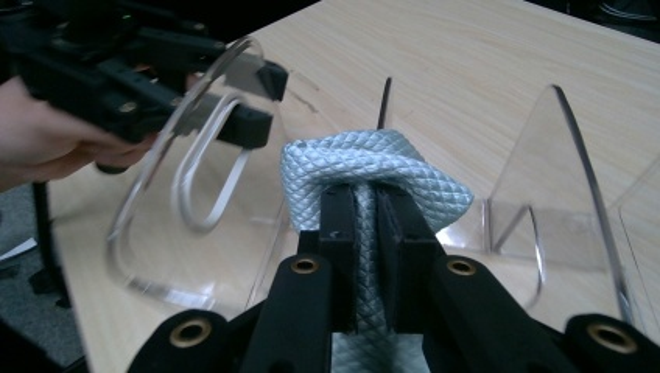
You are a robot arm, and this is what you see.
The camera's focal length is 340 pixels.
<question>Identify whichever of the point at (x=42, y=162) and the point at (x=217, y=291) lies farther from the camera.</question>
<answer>The point at (x=217, y=291).</answer>
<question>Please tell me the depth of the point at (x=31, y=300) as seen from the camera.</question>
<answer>Approx. 96.5 centimeters.</answer>
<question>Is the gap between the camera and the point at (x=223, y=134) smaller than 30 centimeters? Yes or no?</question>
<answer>Yes.</answer>
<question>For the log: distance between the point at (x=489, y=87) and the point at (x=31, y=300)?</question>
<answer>Approx. 126.7 centimeters.</answer>
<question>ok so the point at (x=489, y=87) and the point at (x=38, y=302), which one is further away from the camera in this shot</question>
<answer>The point at (x=38, y=302).</answer>
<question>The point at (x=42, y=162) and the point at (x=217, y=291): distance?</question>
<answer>Approx. 13.7 centimeters.</answer>
